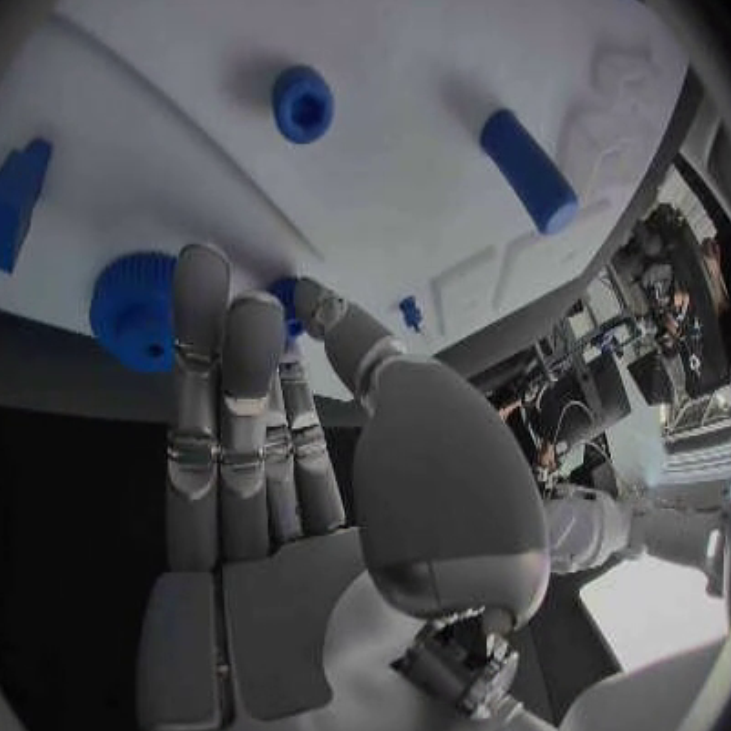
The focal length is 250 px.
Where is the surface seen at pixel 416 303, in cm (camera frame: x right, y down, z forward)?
(4.1, -4.0, 19.4)

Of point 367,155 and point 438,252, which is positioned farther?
point 438,252

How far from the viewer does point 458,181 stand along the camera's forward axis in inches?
3.89

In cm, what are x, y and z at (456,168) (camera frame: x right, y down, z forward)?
(4.0, -6.9, 9.2)

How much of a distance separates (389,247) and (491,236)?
0.244 feet

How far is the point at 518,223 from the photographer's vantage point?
0.457 feet

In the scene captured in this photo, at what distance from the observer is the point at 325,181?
0.269ft

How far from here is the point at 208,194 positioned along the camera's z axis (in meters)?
0.069

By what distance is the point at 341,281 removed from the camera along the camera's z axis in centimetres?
14.0

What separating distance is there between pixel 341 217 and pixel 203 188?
0.057 m

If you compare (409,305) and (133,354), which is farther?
(409,305)

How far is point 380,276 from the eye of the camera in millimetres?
149

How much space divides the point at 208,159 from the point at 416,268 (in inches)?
4.98

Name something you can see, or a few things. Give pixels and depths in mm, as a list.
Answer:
- toothed blue gear (133, 308): 71 mm

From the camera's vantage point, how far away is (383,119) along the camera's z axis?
0.068 m

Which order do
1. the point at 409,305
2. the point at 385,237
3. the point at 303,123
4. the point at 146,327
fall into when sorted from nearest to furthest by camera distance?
the point at 303,123 < the point at 146,327 < the point at 385,237 < the point at 409,305

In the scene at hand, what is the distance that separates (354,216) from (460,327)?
0.197 m

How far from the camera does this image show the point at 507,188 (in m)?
0.110
